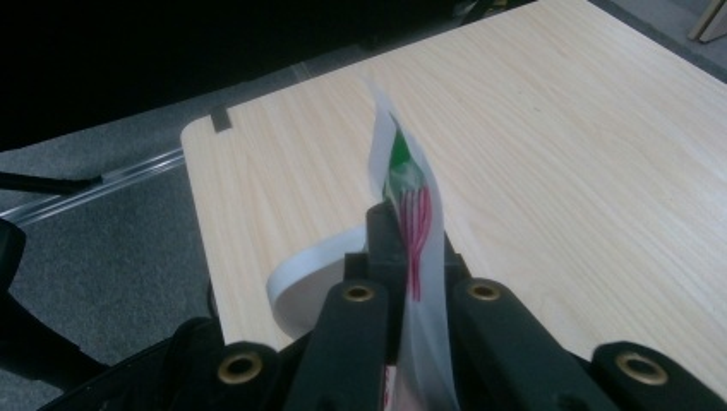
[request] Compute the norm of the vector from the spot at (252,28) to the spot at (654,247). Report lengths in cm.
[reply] 92.7 cm
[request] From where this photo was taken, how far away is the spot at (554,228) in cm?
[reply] 34.0 cm
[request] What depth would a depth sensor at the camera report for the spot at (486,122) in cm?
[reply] 41.8 cm
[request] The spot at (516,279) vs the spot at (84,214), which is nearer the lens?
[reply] the spot at (516,279)
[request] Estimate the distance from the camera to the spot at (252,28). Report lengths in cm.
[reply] 91.9 cm
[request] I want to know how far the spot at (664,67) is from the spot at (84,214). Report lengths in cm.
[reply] 141.4 cm
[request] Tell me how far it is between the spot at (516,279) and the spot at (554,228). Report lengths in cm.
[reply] 6.5 cm
